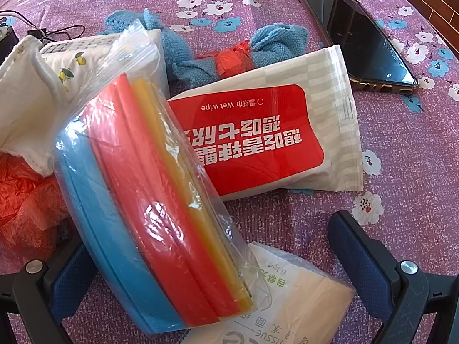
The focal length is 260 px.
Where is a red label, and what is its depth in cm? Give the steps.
Position in the image: (250, 138)
Edges: (234, 90), (263, 184)
Apparent size = sqrt((263 - 234)^2 + (184 - 90)^2) = 98 px
Real size: about 4.0 cm
Depth = focal length * real size / apparent size = 260 * 4.0 / 98 = 10.6 cm
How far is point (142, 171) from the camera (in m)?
0.067
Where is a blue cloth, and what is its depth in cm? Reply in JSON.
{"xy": [102, 228], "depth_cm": 6.7}
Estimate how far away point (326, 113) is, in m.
0.117
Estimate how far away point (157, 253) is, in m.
0.064
